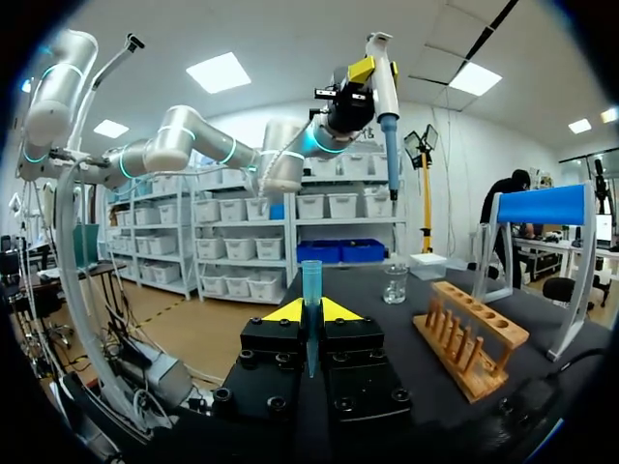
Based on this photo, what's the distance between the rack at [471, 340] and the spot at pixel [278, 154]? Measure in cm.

48.1cm

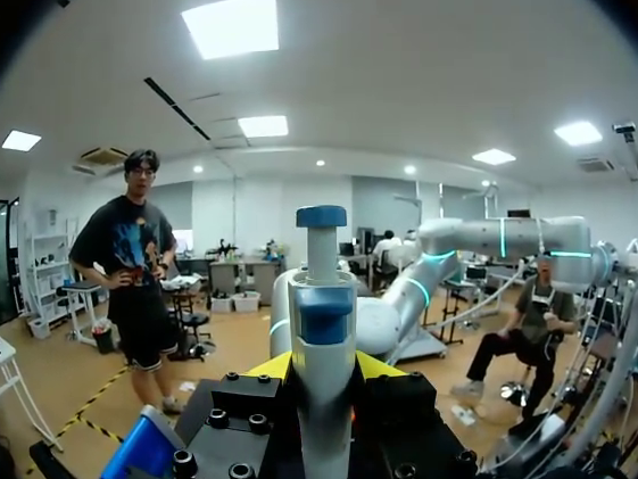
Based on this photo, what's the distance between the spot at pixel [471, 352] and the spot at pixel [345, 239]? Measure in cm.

384.2cm

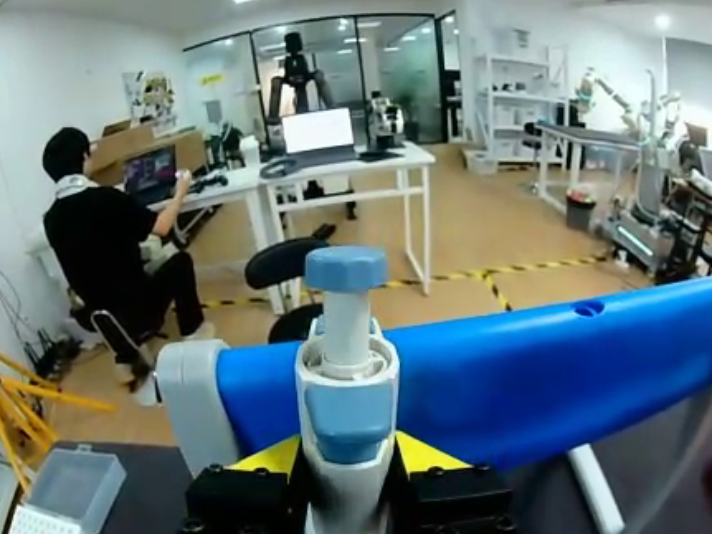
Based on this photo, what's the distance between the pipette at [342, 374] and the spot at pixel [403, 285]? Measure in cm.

196.8cm

